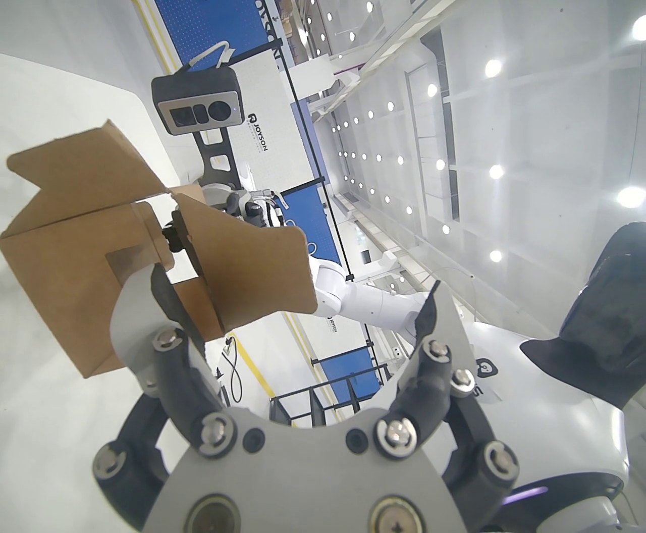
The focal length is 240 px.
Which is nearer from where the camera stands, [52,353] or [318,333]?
[52,353]

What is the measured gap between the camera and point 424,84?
419.7 centimetres

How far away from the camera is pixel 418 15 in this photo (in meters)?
3.229

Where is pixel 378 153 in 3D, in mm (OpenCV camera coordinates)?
(1829, -3071, 6252)

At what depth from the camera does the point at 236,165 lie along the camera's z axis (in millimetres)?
272

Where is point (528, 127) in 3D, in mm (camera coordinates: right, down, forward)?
(2931, -1914, 2982)

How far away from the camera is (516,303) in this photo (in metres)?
4.110

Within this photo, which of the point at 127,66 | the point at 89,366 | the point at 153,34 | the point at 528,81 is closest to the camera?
the point at 89,366

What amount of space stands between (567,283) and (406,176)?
3.665 meters

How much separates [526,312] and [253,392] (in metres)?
4.696

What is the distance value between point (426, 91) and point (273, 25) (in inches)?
132.70

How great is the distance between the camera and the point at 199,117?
0.190m

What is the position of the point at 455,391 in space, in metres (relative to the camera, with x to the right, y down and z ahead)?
(0.047, 0.038, 0.074)

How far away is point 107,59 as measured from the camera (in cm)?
135.6

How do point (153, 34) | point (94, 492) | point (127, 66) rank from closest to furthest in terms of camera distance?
point (94, 492) < point (127, 66) < point (153, 34)

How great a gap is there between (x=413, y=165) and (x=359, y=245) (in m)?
2.286

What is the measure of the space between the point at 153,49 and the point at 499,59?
13.677 ft

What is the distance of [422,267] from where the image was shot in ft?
19.402

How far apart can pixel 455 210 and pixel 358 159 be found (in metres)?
3.210

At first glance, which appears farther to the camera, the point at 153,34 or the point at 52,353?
the point at 153,34

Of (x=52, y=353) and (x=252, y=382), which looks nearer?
(x=52, y=353)

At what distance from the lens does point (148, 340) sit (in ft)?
0.256

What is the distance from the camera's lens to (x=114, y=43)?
146.9 cm
